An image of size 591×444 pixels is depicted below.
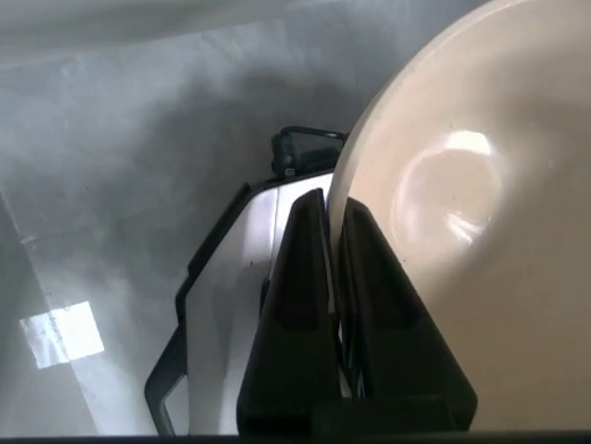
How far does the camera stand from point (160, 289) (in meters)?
0.686

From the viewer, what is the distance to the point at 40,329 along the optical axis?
604 mm

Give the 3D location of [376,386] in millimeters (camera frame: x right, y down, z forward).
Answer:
(13, 27, 66)

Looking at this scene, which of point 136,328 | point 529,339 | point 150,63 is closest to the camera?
point 529,339

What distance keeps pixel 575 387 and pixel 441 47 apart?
0.126 meters

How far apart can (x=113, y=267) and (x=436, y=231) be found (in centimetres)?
60.5

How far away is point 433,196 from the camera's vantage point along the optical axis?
6.24 inches

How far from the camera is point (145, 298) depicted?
68.5 centimetres

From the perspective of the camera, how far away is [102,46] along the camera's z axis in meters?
0.537

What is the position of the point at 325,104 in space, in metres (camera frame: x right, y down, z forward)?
(0.048, -0.186, 0.642)

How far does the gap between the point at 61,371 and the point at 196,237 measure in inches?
11.67

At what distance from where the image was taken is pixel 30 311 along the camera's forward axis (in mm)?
586

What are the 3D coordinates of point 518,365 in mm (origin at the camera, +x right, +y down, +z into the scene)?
(84, 54, 148)

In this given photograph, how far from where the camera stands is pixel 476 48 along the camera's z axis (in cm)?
11.9

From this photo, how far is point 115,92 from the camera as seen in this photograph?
56.9 cm

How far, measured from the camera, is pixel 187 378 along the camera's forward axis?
0.501 m

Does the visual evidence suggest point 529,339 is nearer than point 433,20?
Yes

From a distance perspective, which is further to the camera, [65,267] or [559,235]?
[65,267]

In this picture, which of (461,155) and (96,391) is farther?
(96,391)

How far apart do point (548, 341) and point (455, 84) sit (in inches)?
4.02

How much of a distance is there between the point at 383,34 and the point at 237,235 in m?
0.413

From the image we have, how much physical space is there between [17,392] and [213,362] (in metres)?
0.272

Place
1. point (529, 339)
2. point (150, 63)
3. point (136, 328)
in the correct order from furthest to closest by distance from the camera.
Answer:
point (136, 328), point (150, 63), point (529, 339)
